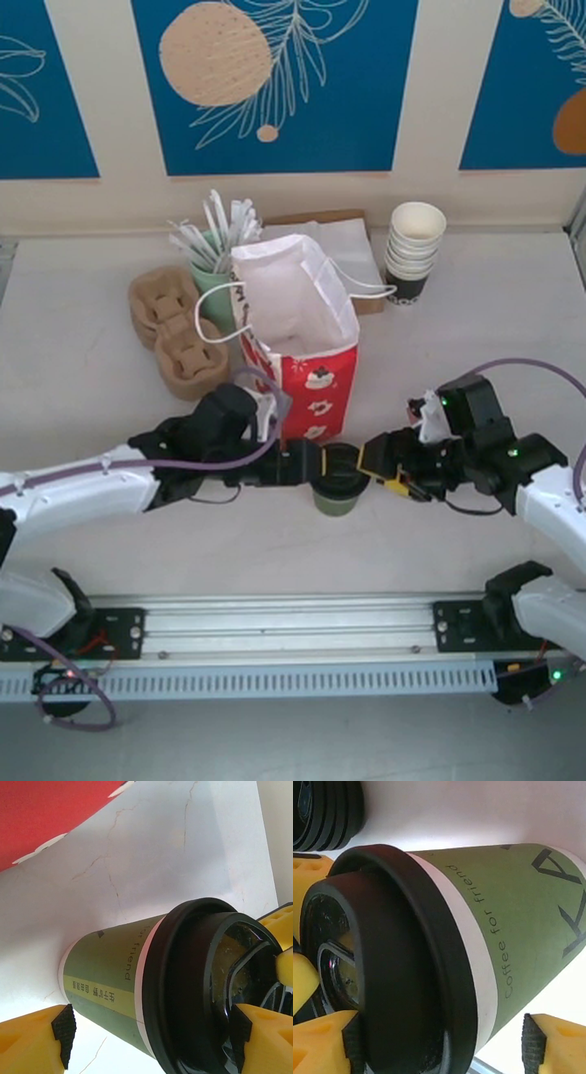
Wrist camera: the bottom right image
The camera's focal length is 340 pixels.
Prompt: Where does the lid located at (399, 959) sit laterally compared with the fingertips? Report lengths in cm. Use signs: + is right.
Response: -1.2

